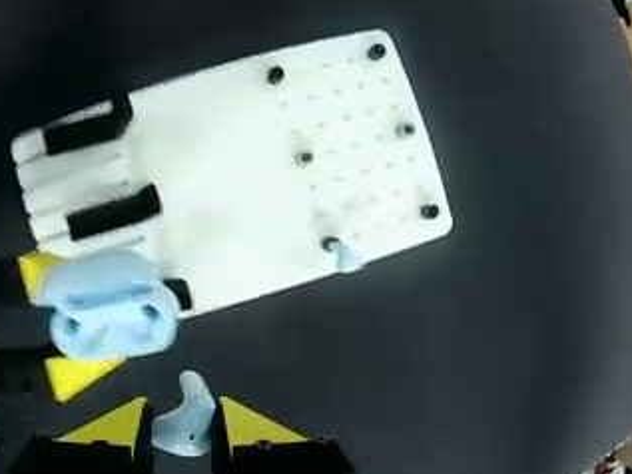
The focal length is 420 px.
Input: In terms of distance from the camera, by what margin does pixel (433, 439) exceed pixel (228, 210)? I need it in cm. A rough figure will do. Just the number.
Output: 5
Input: What is the depth value of pixel (72, 325)? I need it in cm. A rough figure will do. Just the number.
Output: 14
Input: What distance is there between pixel (411, 323) and pixel (228, 210)? I need it in cm. A rough figure will do. Just the number.
Output: 16
